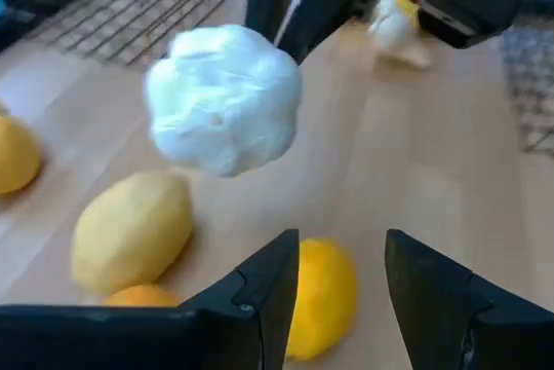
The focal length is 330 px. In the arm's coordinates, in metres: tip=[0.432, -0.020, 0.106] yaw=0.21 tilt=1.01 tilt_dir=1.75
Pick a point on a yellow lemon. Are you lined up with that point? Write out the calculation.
Yellow lemon: at (317, 294)
Going straight down, the gripper lands at: (324, 315)
Offset right in the image ≈ -0.004 m
Offset up in the image ≈ 0.009 m
Image right, in the arm's axes = (cos(yaw), sin(yaw)) = (cos(0.21), sin(0.21)) = (0.978, 0.208)
Image up, in the arm's axes = (-sin(yaw), cos(yaw)) = (-0.208, 0.978)
Move = offset right × image right + offset up × image up = -0.004 × (0.978, 0.208) + 0.009 × (-0.208, 0.978) = (-0.006, 0.008) m
Goal = tip + move = (0.432, -0.020) + (-0.006, 0.008) = (0.426, -0.012) m
Length of the move = √((-0.006)² + 0.008²) = 0.010 m
Lined up (within 0.02 m)? 0.010 < 0.02, so yes
